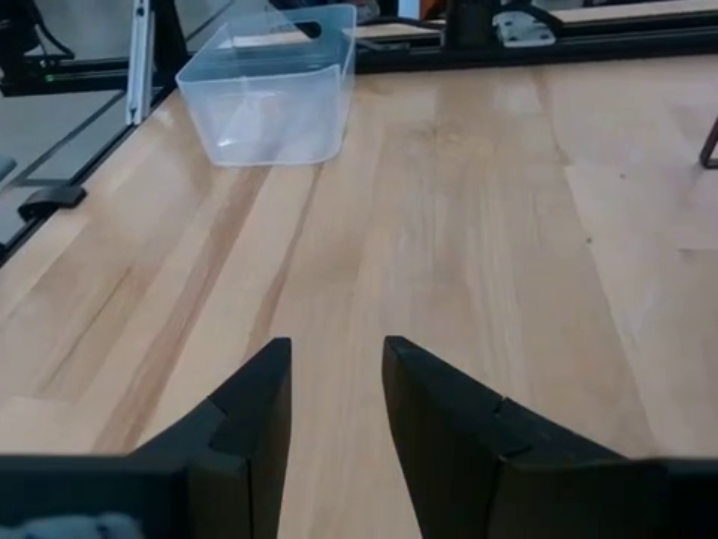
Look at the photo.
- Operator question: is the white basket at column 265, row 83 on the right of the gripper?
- No
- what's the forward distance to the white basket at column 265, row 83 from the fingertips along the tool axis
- 32.1 centimetres
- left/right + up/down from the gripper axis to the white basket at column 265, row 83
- 3.0 centimetres left, 6.4 centimetres up
